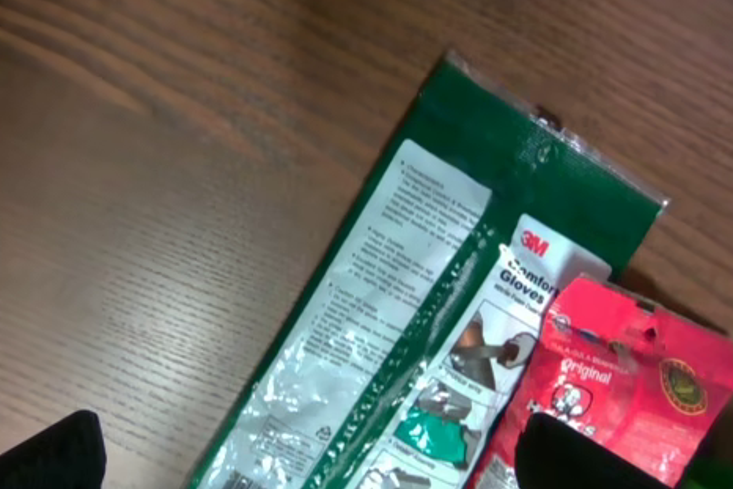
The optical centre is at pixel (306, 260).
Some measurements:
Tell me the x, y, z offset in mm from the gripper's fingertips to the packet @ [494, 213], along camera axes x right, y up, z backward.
(93, 57, -156)
